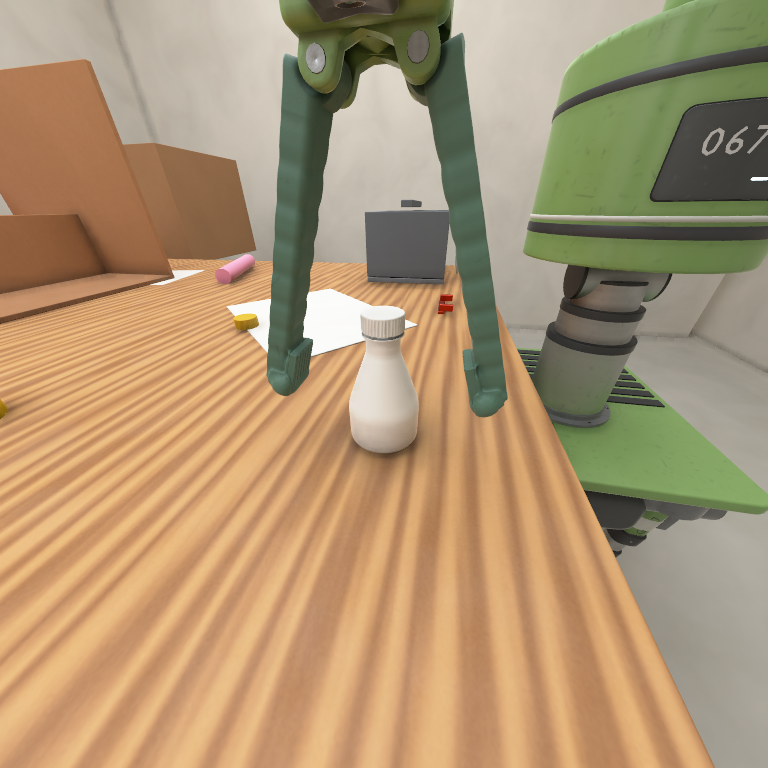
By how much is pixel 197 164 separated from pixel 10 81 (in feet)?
2.602

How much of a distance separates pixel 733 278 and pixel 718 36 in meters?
2.932

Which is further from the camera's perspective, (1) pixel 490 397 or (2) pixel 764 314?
(2) pixel 764 314

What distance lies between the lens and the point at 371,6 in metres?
0.104

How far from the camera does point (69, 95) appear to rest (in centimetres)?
67.9

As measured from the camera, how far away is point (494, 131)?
188.2cm

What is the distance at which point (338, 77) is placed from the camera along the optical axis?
130 millimetres

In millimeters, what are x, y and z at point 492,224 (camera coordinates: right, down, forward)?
(837, -1230, 2157)

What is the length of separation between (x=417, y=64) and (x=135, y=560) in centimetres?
30.6

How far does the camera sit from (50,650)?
141 mm

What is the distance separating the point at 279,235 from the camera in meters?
0.171

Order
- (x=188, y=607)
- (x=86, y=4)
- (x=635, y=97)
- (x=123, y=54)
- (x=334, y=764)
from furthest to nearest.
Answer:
(x=123, y=54) > (x=86, y=4) > (x=635, y=97) > (x=188, y=607) > (x=334, y=764)

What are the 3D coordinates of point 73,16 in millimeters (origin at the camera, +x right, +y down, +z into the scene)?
(-1954, -2313, 1760)

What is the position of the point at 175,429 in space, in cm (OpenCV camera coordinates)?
(-21.0, 4.6, 28.1)

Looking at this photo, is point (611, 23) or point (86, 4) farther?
point (86, 4)

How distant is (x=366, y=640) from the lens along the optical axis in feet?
0.468

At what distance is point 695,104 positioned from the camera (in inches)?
12.28

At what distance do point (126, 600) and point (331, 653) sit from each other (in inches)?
4.80

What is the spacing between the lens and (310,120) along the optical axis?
0.139 meters

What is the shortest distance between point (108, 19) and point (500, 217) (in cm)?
306.5

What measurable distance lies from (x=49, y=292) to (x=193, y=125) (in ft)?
7.933

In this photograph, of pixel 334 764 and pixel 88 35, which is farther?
pixel 88 35

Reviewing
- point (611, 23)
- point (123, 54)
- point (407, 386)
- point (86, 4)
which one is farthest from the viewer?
point (123, 54)
